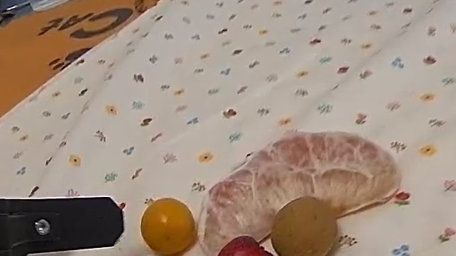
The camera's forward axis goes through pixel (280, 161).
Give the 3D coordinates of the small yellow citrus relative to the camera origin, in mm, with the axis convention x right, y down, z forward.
-49, 38, 225
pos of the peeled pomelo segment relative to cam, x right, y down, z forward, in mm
9, 17, 235
